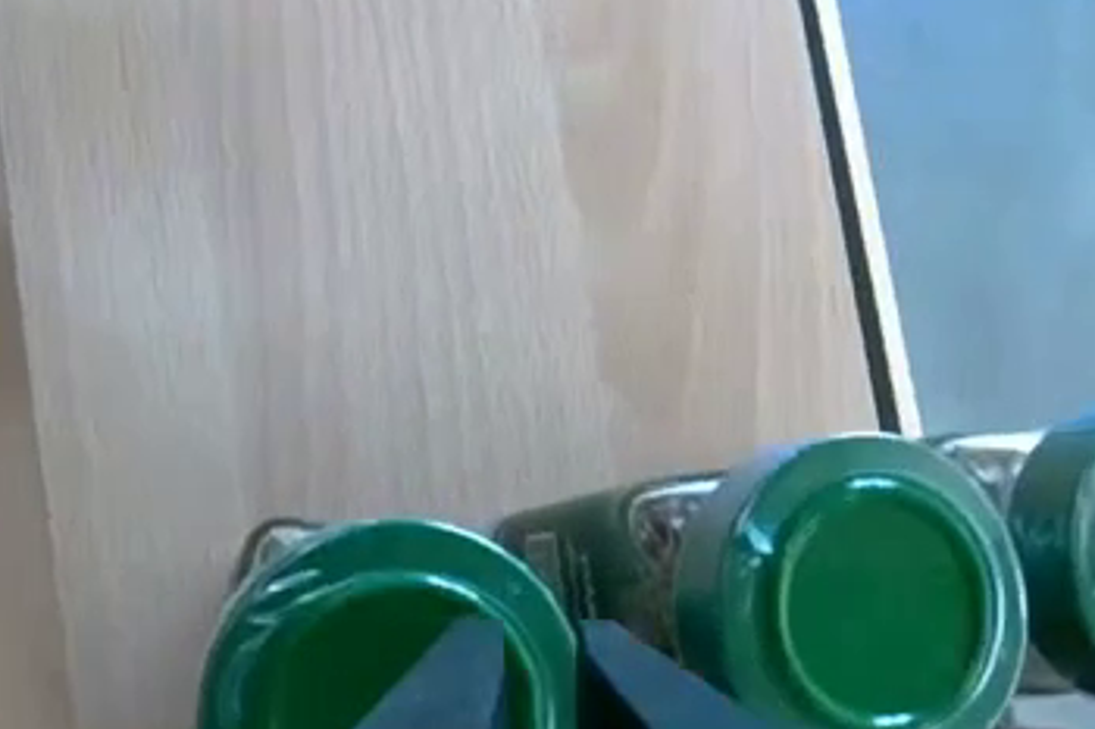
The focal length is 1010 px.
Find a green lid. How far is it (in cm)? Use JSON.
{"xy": [849, 596], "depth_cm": 12.4}
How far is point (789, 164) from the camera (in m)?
0.252
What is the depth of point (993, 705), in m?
0.127
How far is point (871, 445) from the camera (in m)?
0.127
